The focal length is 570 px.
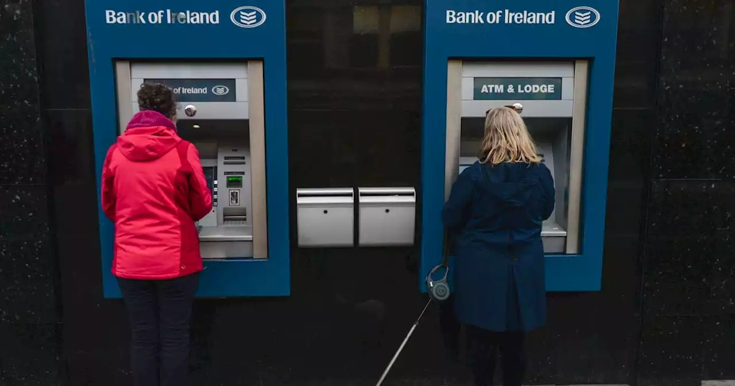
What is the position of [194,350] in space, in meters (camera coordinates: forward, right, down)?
(3.32, -1.01, 0.92)

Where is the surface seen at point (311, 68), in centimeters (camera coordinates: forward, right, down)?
(311, -31, -68)

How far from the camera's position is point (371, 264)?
3.30 meters

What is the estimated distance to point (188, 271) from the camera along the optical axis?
268cm

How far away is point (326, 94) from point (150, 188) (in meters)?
1.07

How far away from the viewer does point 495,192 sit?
264 cm

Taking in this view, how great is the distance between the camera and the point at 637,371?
3459mm

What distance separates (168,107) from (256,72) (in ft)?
1.76

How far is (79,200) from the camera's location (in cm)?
316

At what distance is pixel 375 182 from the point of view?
3.22 meters

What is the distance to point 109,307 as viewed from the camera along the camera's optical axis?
326cm

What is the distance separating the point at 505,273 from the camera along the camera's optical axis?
2689mm

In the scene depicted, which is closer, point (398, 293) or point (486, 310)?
point (486, 310)

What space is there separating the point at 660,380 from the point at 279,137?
2.72 meters

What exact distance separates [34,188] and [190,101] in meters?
0.99

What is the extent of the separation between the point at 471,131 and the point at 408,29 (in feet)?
2.22

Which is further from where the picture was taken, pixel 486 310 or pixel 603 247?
pixel 603 247

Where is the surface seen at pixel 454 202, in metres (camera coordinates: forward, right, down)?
(2.76, 0.42, 0.05)

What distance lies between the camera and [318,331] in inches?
132

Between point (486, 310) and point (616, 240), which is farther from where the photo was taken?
point (616, 240)

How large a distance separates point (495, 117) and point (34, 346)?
2851 millimetres
